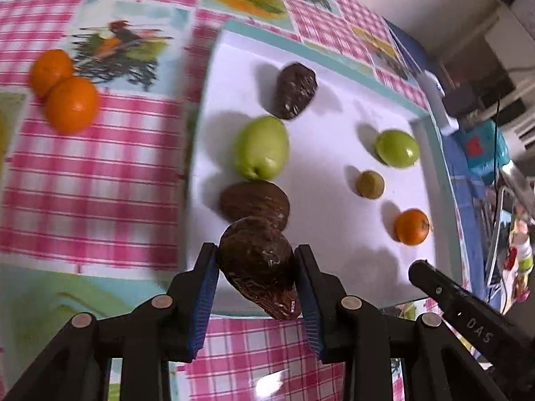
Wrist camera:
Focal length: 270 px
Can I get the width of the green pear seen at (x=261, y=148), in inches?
1.4
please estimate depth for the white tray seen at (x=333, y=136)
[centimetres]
24.5
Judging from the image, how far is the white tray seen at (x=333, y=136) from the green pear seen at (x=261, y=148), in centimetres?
10.9
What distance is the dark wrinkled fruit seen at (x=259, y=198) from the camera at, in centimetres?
16.0
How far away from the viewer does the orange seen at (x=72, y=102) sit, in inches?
5.2
